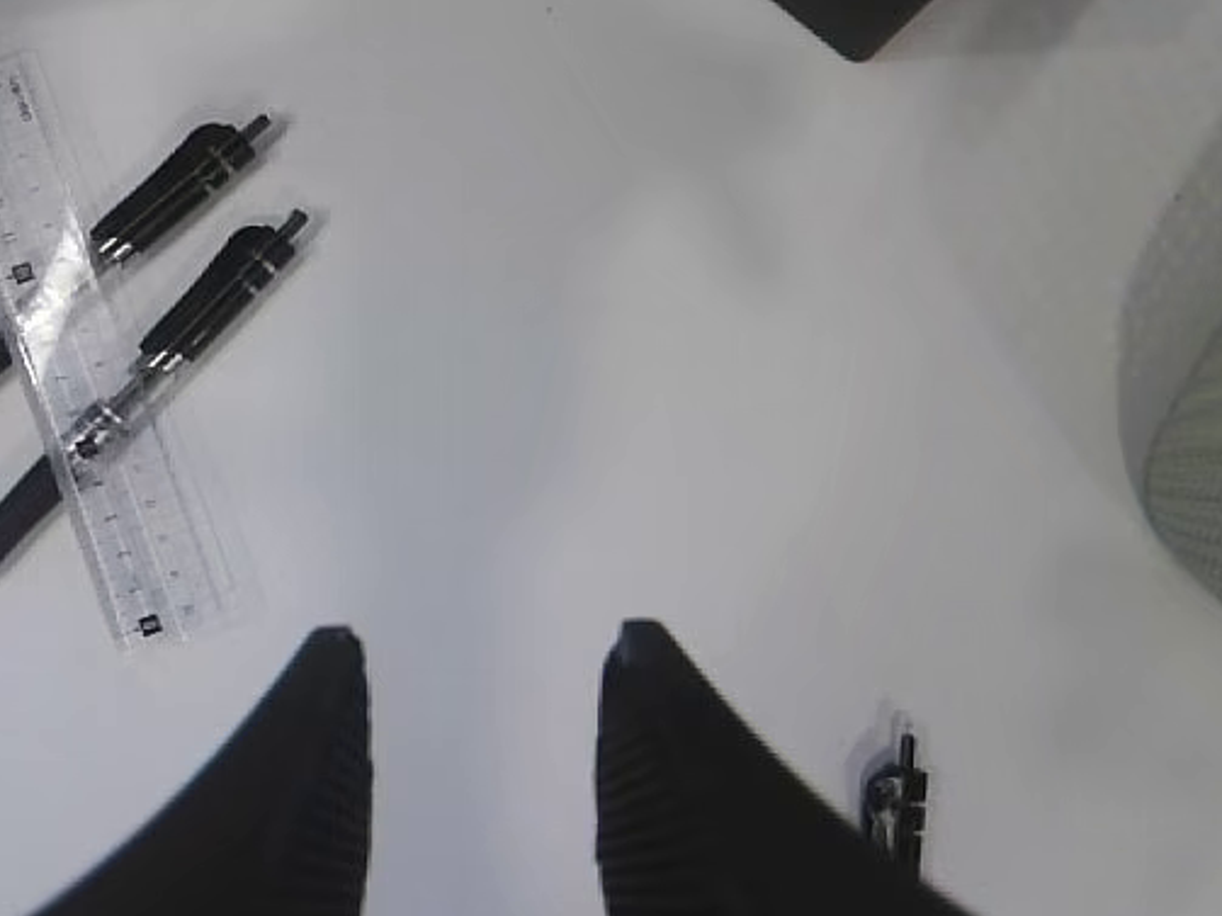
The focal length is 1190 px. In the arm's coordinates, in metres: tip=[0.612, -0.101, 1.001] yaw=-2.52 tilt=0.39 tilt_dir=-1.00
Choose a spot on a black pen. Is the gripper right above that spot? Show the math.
Black pen: pixel (246, 270)
Going straight down, the gripper lands at: (449, 474)
Gap right in the picture ≈ -0.056 m
Gap up in the picture ≈ 0.057 m
Picture right, in the arm's axes = (cos(yaw), sin(yaw)) = (cos(-2.52), sin(-2.52)) = (-0.813, -0.582)
Picture up, in the arm's axes = (-sin(yaw), cos(yaw)) = (0.582, -0.813)
Move = gap right × picture right + gap up × picture up = -0.056 × (-0.813, -0.582) + 0.057 × (0.582, -0.813) = (0.079, -0.014) m
Target = tip + move = (0.612, -0.101) + (0.079, -0.014) = (0.691, -0.115) m
Length of the move = √(0.079² + (-0.014)²) = 0.080 m
Lined up (within 0.02 m)? 0.080 ≥ 0.02, so no
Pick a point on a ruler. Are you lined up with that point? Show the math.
Ruler: pixel (149, 540)
Going straight down, the gripper lands at: (449, 474)
Gap right in the picture ≈ -0.083 m
Gap up in the picture ≈ -0.017 m
Picture right, in the arm's axes = (cos(yaw), sin(yaw)) = (cos(-2.52), sin(-2.52)) = (-0.813, -0.582)
Picture up, in the arm's axes = (-sin(yaw), cos(yaw)) = (0.582, -0.813)
Move = gap right × picture right + gap up × picture up = -0.083 × (-0.813, -0.582) + (-0.017) × (0.582, -0.813) = (0.058, 0.062) m
Target = tip + move = (0.612, -0.101) + (0.058, 0.062) = (0.670, -0.039) m
Length of the move = √(0.058² + 0.062²) = 0.085 m
Lined up (within 0.02 m)? 0.085 ≥ 0.02, so no
